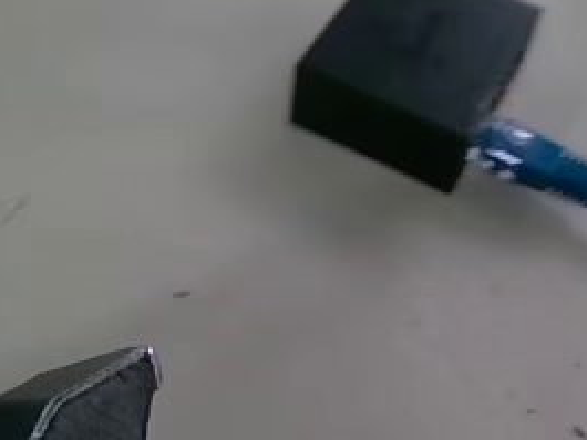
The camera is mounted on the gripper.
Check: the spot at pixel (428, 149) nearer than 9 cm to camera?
no
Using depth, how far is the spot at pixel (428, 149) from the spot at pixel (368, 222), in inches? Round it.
1 in
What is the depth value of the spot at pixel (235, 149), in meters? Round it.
0.22 m
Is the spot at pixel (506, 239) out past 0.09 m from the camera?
yes
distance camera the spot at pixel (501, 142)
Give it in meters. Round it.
0.21 m
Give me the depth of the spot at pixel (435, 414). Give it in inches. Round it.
7 in
